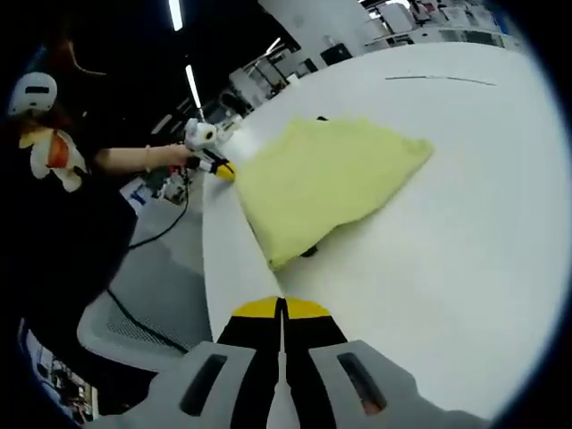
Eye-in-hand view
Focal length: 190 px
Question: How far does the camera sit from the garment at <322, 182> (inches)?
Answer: Roughly 8.5 inches.

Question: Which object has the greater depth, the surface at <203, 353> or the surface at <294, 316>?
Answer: The more distant is the surface at <294, 316>.

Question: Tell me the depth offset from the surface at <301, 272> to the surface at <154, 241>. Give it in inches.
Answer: Estimated 6.2 inches.

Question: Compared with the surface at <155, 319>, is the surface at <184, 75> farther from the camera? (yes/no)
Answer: Yes

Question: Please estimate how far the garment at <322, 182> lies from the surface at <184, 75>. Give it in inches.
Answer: About 216.8 inches.

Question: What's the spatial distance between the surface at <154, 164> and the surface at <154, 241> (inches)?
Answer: ~9.6 inches

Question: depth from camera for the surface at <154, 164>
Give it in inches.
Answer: Close to 17.0 inches.

